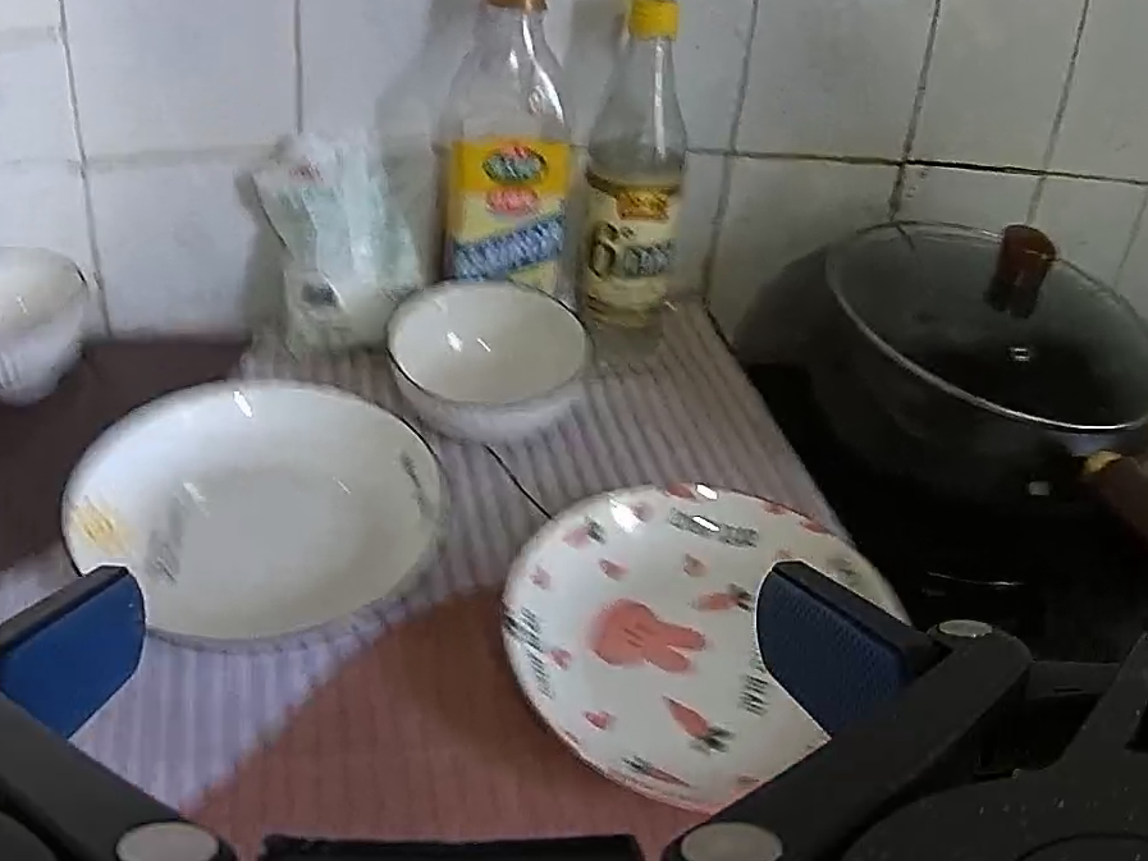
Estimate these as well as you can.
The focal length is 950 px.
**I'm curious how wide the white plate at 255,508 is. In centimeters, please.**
20.0cm.

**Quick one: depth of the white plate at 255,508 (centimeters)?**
51.4cm.

